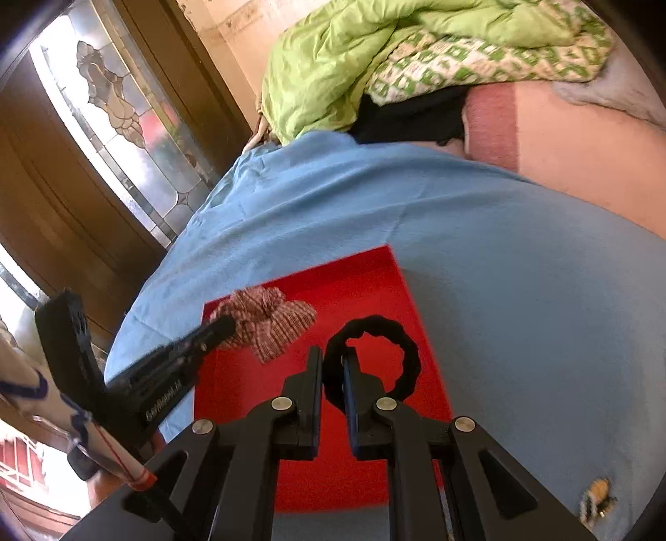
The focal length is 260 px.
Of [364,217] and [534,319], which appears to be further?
[364,217]

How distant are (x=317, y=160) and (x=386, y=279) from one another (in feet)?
1.07

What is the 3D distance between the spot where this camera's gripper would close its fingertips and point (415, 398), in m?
0.12

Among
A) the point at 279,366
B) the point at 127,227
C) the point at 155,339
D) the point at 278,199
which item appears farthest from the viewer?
the point at 127,227

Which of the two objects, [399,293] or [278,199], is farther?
[278,199]

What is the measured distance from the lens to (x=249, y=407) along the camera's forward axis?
0.773 ft

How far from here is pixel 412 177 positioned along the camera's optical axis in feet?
1.21

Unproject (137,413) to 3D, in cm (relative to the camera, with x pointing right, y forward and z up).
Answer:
(-10.4, 9.7, -6.9)

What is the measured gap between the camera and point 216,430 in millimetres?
63

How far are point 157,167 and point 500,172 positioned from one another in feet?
3.25

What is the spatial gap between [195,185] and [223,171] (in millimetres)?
139

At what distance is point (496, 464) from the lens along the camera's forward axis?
4.6 cm

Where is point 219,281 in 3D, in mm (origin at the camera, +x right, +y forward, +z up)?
(-162, 356, 7)

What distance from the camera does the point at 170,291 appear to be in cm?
39.3

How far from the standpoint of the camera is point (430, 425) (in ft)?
0.23

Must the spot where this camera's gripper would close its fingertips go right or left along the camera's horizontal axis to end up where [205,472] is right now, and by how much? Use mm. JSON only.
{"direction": "left", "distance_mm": 34}

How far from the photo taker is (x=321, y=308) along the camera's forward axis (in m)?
0.28

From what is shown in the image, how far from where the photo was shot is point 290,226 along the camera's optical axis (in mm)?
379

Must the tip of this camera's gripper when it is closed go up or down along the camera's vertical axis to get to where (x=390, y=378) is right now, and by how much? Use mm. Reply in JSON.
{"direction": "down", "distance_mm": 47}

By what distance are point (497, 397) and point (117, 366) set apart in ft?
1.88

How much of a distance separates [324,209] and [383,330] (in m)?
0.28

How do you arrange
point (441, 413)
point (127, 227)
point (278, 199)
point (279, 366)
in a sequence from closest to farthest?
point (441, 413), point (279, 366), point (278, 199), point (127, 227)

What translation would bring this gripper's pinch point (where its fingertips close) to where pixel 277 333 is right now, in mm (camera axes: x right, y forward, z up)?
(-44, 82, -4)

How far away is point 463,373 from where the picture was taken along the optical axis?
7.85 inches

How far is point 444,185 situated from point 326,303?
0.26m

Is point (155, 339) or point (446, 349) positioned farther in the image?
point (155, 339)

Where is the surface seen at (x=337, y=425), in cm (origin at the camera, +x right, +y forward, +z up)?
(0.8, 20.5, -12.4)
